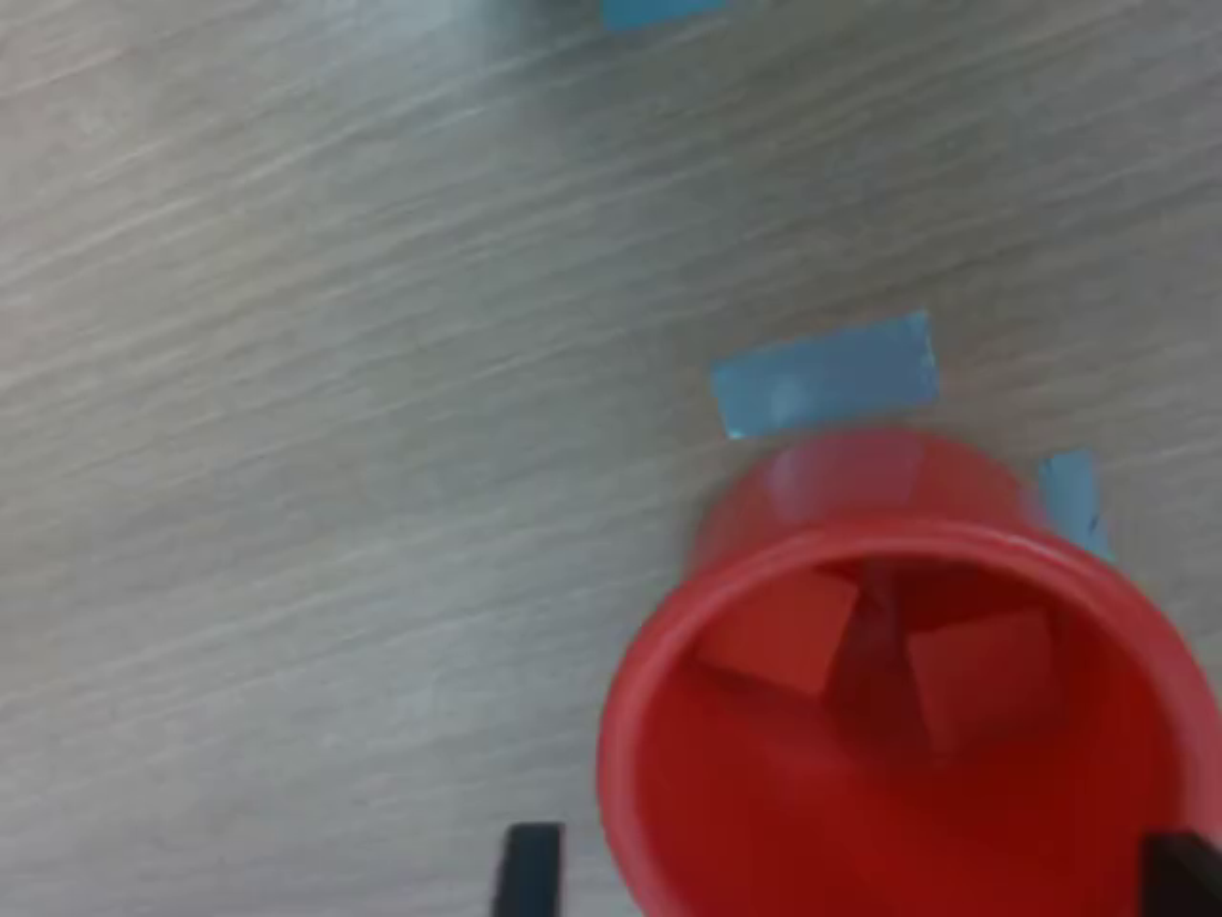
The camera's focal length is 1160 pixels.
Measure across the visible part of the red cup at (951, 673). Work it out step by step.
Real span ≈ 8.3 cm
Edges: (617, 673), (1200, 673)
Apparent span = 1200 - 617 = 583 px
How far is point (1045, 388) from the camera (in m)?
0.232
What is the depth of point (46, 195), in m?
0.249
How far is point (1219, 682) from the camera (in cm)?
24.6
